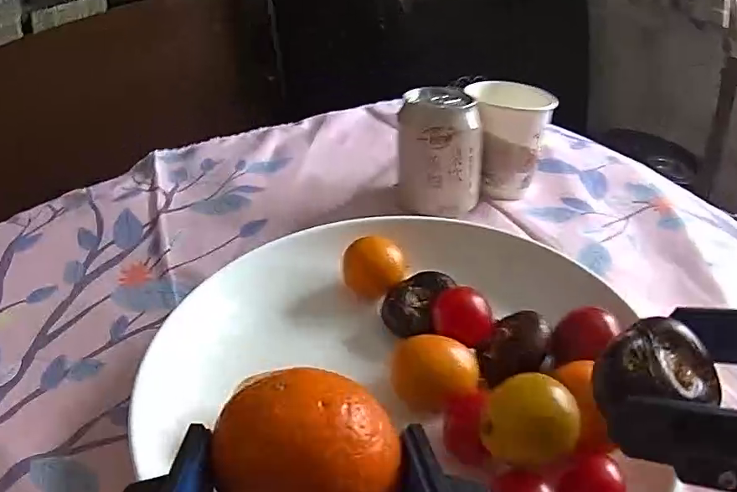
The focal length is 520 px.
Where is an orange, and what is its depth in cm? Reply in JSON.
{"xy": [304, 453], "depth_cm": 9.6}
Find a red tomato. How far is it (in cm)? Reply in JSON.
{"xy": [462, 313], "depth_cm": 23.9}
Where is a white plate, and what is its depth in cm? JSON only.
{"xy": [280, 306], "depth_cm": 29.6}
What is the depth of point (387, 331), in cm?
28.3
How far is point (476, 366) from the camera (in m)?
0.23
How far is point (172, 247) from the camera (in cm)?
37.5
